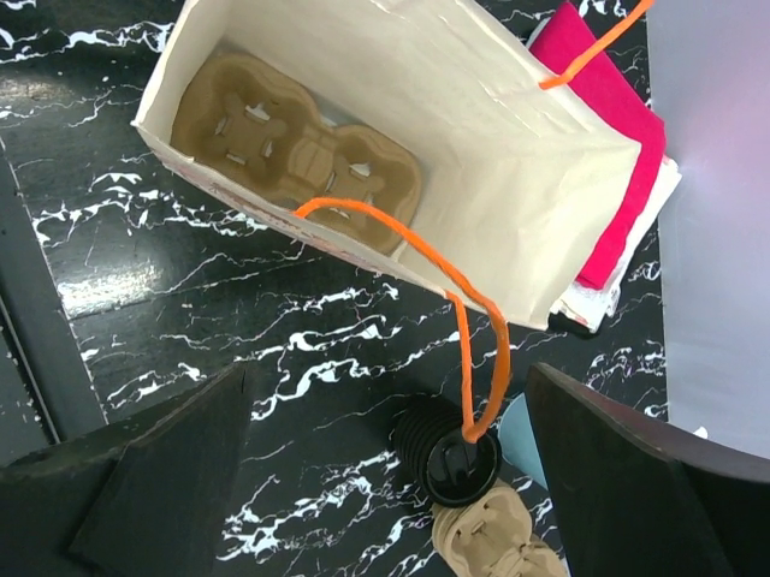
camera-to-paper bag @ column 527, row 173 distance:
31.2cm
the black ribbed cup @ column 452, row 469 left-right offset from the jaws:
right by 6.7cm
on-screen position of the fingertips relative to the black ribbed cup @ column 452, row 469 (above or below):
above
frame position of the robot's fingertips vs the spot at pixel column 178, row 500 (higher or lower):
higher
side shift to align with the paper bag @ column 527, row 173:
right by 9.4cm
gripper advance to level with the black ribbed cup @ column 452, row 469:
9.0cm
